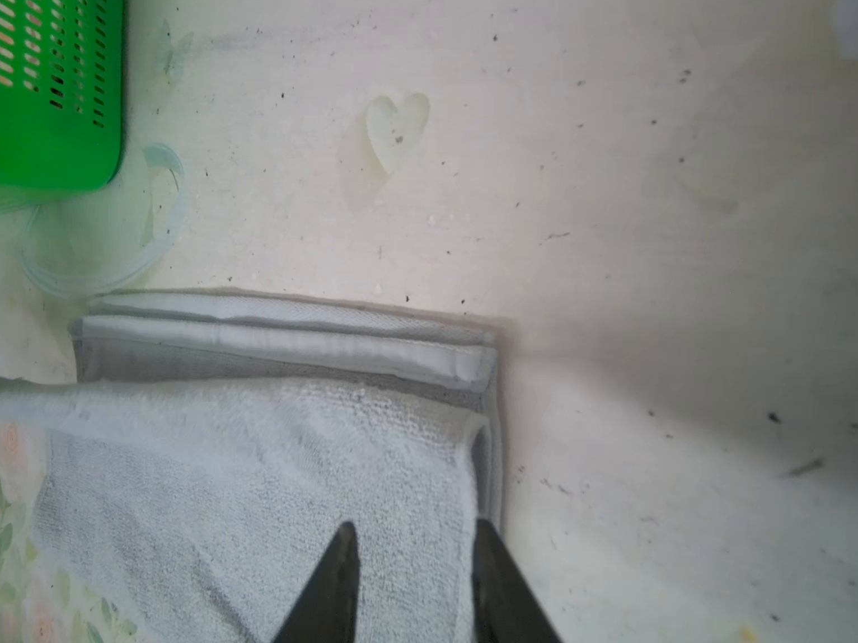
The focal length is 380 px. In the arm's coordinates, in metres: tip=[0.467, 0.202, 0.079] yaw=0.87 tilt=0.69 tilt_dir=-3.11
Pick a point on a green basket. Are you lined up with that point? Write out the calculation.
Green basket: pixel (5, 54)
Spot straight below the gripper: (474, 479)
Offset right in the image ≈ -0.253 m
Offset up in the image ≈ 0.200 m
Image right, in the arm's axes = (cos(yaw), sin(yaw)) = (cos(0.87), sin(0.87)) = (0.645, 0.764)
Image up, in the arm's axes = (-sin(yaw), cos(yaw)) = (-0.764, 0.645)
Move = offset right × image right + offset up × image up = -0.253 × (0.645, 0.764) + 0.200 × (-0.764, 0.645) = (-0.316, -0.064) m
New position = tip + move = (0.467, 0.202) + (-0.316, -0.064) = (0.151, 0.138) m
Length of the move = √((-0.316)² + (-0.064)²) = 0.322 m
Lined up (within 0.02 m)? 0.322 ≥ 0.02, so no
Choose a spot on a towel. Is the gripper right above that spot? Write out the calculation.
Towel: pixel (281, 417)
Spot straight below the gripper: (474, 479)
Offset right in the image ≈ -0.088 m
Offset up in the image ≈ 0.015 m
Image right, in the arm's axes = (cos(yaw), sin(yaw)) = (cos(0.87), sin(0.87)) = (0.645, 0.764)
Image up, in the arm's axes = (-sin(yaw), cos(yaw)) = (-0.764, 0.645)
Move = offset right × image right + offset up × image up = -0.088 × (0.645, 0.764) + 0.015 × (-0.764, 0.645) = (-0.068, -0.058) m
New position = tip + move = (0.467, 0.202) + (-0.068, -0.058) = (0.399, 0.144) m
Length of the move = √((-0.068)² + (-0.058)²) = 0.089 m
Lined up (within 0.02 m)? 0.089 ≥ 0.02, so no
